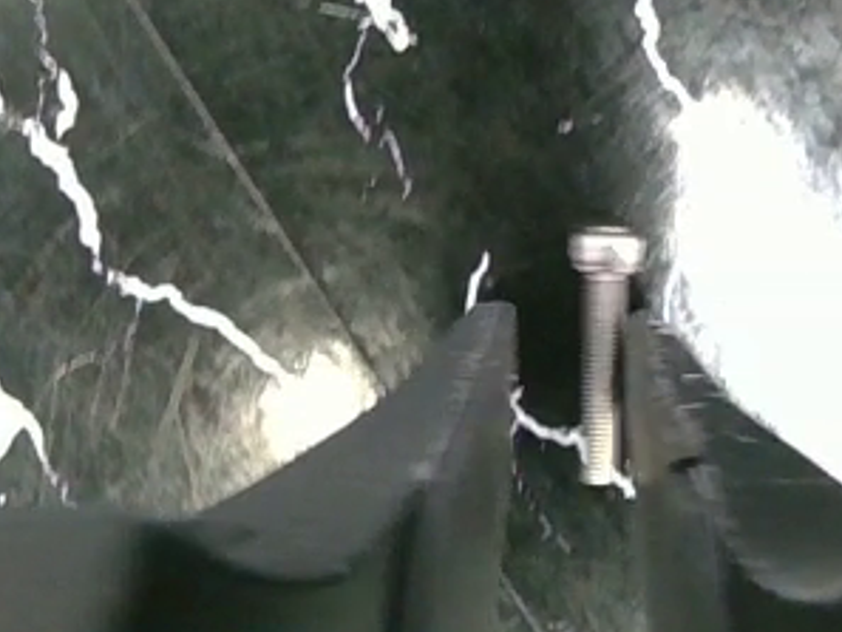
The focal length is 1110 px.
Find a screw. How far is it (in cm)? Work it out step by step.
Position in the image: (608, 250)
Endpoints: (606, 228), (606, 483)
Apparent size = 483 - 228 = 255 px
True size ≈ 3.6 cm
Distance from the camera = focal length × true size / apparent size = 1110 × 3.6 / 255 = 15.7 cm
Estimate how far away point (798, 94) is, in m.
0.150
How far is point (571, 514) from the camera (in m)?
0.156
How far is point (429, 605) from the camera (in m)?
0.071
